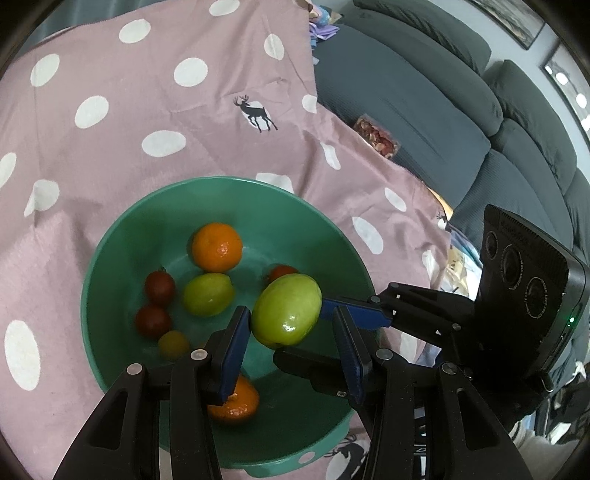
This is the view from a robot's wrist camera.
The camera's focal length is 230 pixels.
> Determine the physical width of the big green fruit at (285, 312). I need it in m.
It's about 0.032 m across.
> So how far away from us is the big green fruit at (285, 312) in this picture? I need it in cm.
Estimated at 10.8 cm.
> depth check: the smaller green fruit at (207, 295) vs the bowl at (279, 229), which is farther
The bowl is the farther one.
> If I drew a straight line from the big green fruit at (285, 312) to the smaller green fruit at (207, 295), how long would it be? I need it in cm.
Approximately 8.6 cm.
